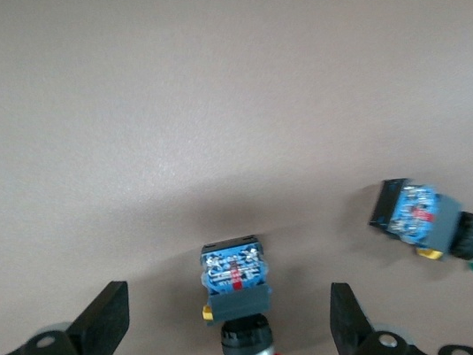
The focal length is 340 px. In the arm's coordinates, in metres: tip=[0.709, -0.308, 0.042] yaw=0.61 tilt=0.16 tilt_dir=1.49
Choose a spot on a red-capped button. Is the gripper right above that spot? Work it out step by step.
Red-capped button: pixel (236, 293)
Going straight down, the gripper lands at: (229, 275)
Error right in the image ≈ 0.005 m
Error up in the image ≈ -0.009 m
Image right, in the arm's axes = (cos(yaw), sin(yaw)) = (cos(0.61), sin(0.61)) = (0.820, 0.573)
Image up, in the arm's axes = (-sin(yaw), cos(yaw)) = (-0.573, 0.820)
Move = error right · image right + error up · image up = 0.005 · (0.820, 0.573) + (-0.009) · (-0.573, 0.820) = (0.009, -0.005) m
Target = tip + move = (0.709, -0.308) + (0.009, -0.005) = (0.718, -0.313) m
Length of the move = √(0.009² + (-0.005)²) = 0.010 m
Lined up (within 0.02 m)? 0.010 < 0.02, so yes
